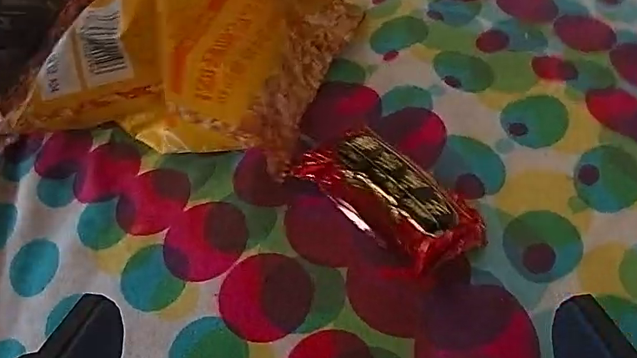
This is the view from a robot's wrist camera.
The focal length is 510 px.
Operator: For my lab report, what is the width of the small red packet near <388, 196>? [centimeters] Format: JSON
Robot: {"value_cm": 2.6}
Operator: How far into the scene is the small red packet near <388, 196>, counting from the camera? [centimeters] Format: JSON
Robot: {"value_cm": 16.0}
Operator: Find the depth of the yellow packet near <203, 64>. [centimeters] Format: JSON
Robot: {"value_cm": 17.7}
Operator: Compute the norm of the vector from the yellow packet near <203, 64> to the small red packet near <388, 196>. [centimeters] Format: JSON
Robot: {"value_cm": 8.0}
